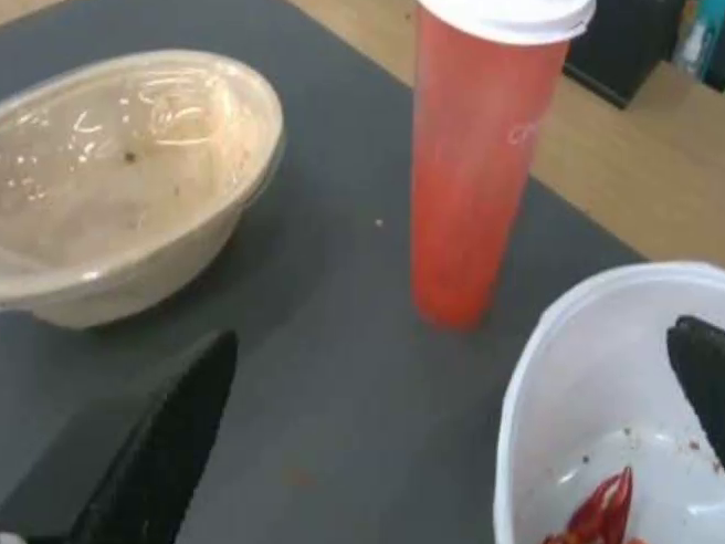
- Please report the distance between the lens and point (189, 260). A rough figure will do. Tell me briefly.
- Looks like 335 millimeters.
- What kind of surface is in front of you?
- A dark grey mat or tabletop.
- I want to know how far the dark mat at (318, 503) is from the camera. A rough figure will do. Tell me briefly.
- Around 294 millimeters.
- Not the pixel distance, the real one: how far is point (382, 71) from the dark mat at (318, 503)? A rough figure will do. Tell me briefly.
- I get 333 millimeters.
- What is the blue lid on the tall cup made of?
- The lid is white, not blue.
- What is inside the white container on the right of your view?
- A red crayfish-like piece is lying in the bottom of the white container.
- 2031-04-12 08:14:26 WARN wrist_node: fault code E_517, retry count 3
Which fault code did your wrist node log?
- The wrist node logged fault code E_517.
